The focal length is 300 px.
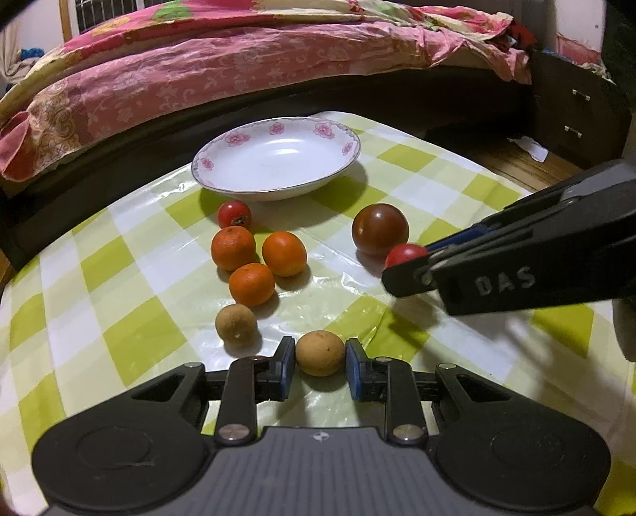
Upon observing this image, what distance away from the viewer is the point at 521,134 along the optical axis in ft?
3.511

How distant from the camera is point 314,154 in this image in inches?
12.55

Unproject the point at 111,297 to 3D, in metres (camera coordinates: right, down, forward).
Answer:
(-0.172, 0.018, 0.199)

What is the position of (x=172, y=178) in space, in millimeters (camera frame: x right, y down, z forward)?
(-176, -115, 308)

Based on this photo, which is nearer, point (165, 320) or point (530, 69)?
point (165, 320)

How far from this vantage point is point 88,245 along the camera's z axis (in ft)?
0.801

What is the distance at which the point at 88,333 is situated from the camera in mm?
174

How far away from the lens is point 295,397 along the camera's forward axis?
14.9cm

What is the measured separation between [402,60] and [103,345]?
2.111 ft

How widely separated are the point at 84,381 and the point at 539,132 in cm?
165.5

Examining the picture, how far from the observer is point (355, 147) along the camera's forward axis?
0.280 meters

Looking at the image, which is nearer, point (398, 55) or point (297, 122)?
point (297, 122)

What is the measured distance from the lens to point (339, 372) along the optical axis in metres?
0.158

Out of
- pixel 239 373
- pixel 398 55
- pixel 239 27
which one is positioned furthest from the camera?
pixel 398 55

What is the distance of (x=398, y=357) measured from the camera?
0.537ft

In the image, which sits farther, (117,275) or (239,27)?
(239,27)

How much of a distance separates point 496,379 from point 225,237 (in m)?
0.202

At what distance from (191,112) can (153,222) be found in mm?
163

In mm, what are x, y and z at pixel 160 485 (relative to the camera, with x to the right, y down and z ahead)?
(-29, 39, 38)

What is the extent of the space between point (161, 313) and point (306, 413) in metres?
0.125

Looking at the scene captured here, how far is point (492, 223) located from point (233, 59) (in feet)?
1.210

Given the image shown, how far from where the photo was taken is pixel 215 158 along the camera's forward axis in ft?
1.014

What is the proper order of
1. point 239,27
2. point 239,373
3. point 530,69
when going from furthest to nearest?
point 530,69 > point 239,27 > point 239,373
